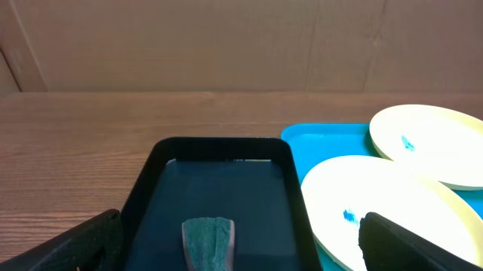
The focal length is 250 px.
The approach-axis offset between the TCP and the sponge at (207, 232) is 0.101 metres.
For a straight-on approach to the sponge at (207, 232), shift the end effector 0.034 metres to the left and 0.116 metres down.
